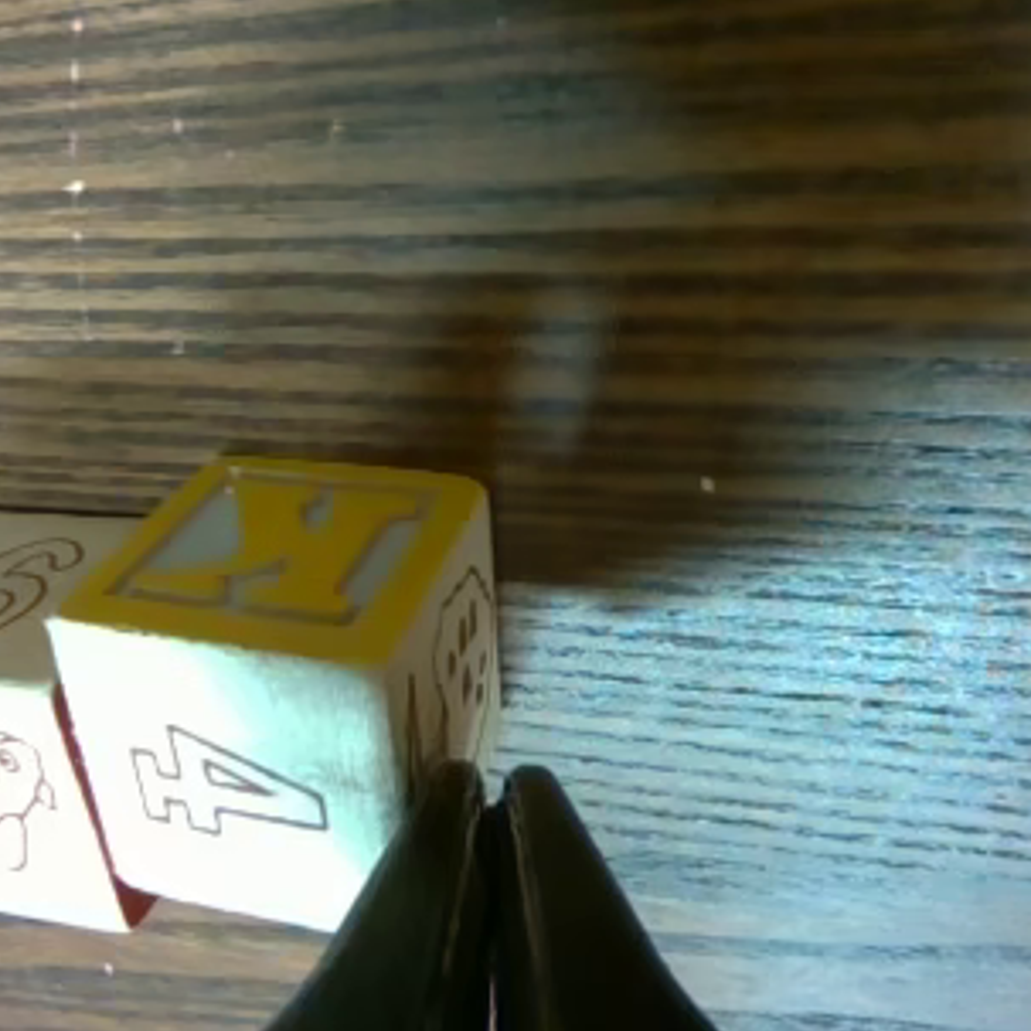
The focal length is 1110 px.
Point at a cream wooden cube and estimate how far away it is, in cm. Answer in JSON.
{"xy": [273, 644], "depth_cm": 8.5}
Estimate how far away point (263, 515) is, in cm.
10.3
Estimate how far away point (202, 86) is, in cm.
9.8
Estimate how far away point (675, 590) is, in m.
0.107
